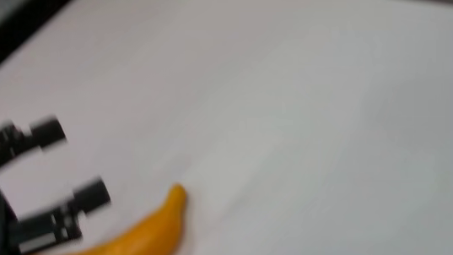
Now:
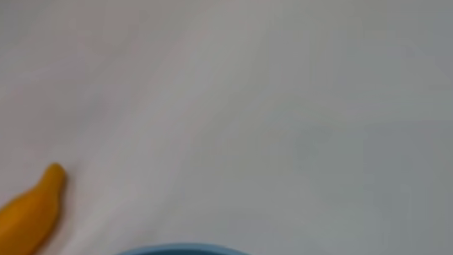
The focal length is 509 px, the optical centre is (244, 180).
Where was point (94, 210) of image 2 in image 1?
[212, 234]
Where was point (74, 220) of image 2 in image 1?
[193, 241]
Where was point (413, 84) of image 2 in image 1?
out of view
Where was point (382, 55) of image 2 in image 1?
out of view
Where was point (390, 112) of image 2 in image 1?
out of view
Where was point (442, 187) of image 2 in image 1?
out of view
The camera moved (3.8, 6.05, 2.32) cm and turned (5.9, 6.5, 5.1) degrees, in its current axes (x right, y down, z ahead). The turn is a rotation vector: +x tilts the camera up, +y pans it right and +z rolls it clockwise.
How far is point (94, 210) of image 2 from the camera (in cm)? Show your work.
Match in image 1: (212, 234)
Lens distortion: small
Corrected for the turn = (212, 234) rotated by (-5.9, -6.5, -5.1) degrees = (160, 294)
Parallax in y = 294 - 210 = 84 px
Pixels from centre = 294 - 180 = 114 px
Depth = (focal length * move down - pixels from centre * move ahead) / parallax = (509 * 6.05 - 114 * 2.32) / 84 = (3079.45 - 264.48) / 84 = 2814.97 / 84 = 33.5 cm
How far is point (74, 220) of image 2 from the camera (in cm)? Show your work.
Match in image 1: (193, 241)
Lens distortion: small
Corrected for the turn = (193, 241) rotated by (-5.9, -6.5, -5.1) degrees = (141, 304)
Parallax in y = 304 - 220 = 84 px
Pixels from centre = 304 - 180 = 124 px
Depth = (focal length * move down - pixels from centre * move ahead) / parallax = (509 * 6.05 - 124 * 2.32) / 84 = (3079.45 - 287.68) / 84 = 2791.77 / 84 = 33.2 cm
